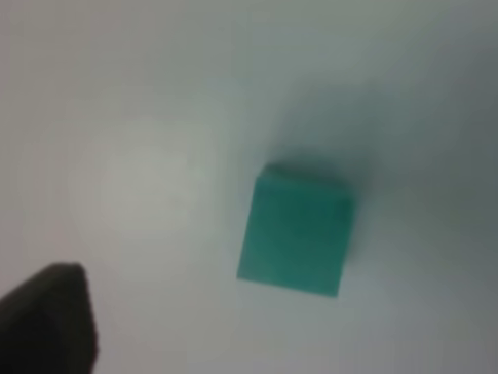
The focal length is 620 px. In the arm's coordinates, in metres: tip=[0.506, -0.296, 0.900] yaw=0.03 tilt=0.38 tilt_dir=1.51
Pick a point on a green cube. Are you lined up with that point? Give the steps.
Green cube: at (297, 231)
Spot straight below the gripper: (316, 207)
Error right in the image ≈ -0.007 m
Error up in the image ≈ -0.010 m
Image right, in the arm's axes = (cos(yaw), sin(yaw)) = (cos(0.03), sin(0.03)) = (1.000, 0.030)
Image up, in the arm's axes = (-sin(yaw), cos(yaw)) = (-0.030, 1.000)
Move = error right × image right + error up × image up = -0.007 × (1.000, 0.030) + (-0.010) × (-0.030, 1.000) = (-0.007, -0.010) m
Goal = tip + move = (0.506, -0.296) + (-0.007, -0.010) = (0.499, -0.306) m
Distance to move = √((-0.007)² + (-0.010)²) = 0.012 m
Lined up (within 0.02 m)? 0.012 < 0.02, so yes
